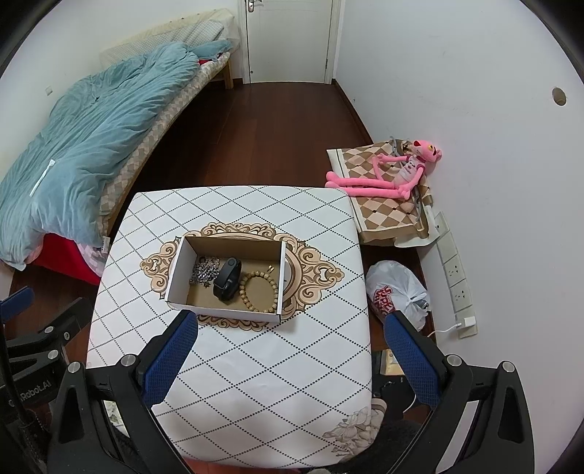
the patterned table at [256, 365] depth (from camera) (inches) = 12.8
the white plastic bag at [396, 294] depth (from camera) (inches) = 26.2
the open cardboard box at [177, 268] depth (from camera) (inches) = 13.2
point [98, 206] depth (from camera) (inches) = 18.4
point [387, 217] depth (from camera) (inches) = 29.6
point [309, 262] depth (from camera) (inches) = 16.5
